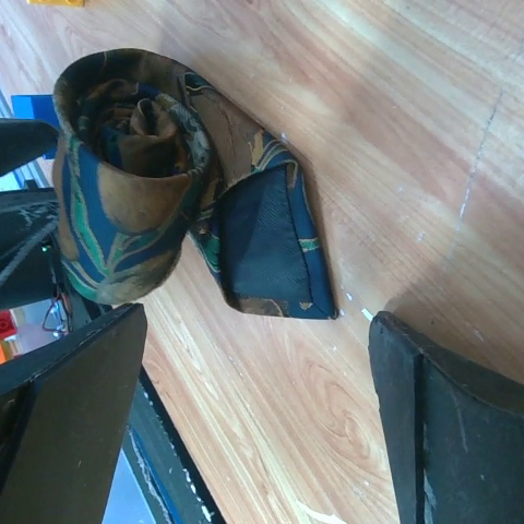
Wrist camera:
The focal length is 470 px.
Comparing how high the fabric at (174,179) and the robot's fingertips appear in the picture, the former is higher.
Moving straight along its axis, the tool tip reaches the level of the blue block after 0.199m.
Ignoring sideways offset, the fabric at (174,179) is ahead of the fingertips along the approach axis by 0.042m.
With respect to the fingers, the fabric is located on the left.
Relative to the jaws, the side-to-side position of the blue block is 0.158m to the left.
